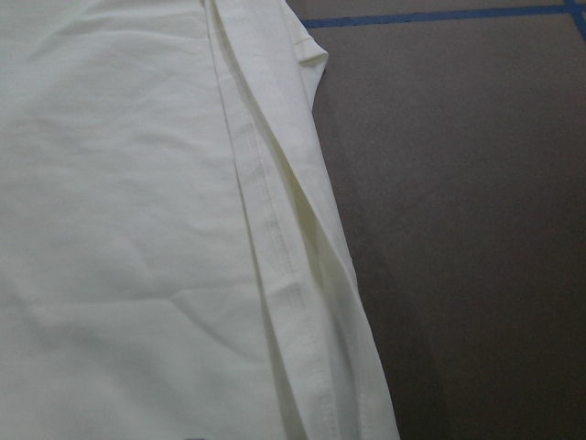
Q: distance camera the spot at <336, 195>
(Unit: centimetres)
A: around 27.0 cm
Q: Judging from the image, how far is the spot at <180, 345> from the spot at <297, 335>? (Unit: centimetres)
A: around 6.2 cm
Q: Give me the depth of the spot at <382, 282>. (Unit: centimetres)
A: around 24.4 cm
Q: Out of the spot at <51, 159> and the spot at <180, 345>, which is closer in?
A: the spot at <180, 345>
